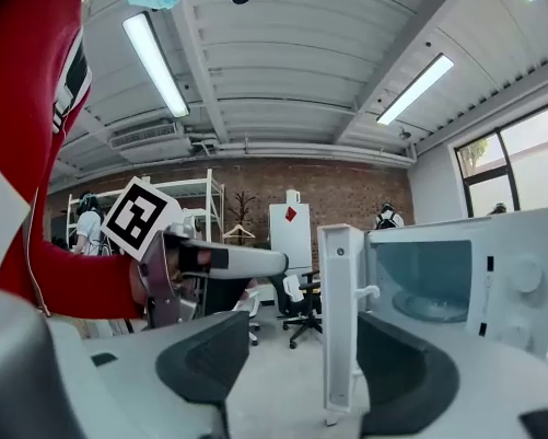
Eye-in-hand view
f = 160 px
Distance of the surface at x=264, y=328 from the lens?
1.80 m
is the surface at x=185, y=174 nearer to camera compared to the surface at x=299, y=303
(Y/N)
N
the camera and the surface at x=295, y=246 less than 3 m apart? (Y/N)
Y
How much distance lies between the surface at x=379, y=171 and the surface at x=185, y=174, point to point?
3.63 m
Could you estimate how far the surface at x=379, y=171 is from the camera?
2.84 m
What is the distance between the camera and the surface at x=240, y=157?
2.74 m
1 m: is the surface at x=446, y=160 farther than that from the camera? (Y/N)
Y
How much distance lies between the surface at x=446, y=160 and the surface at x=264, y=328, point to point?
3.98 m
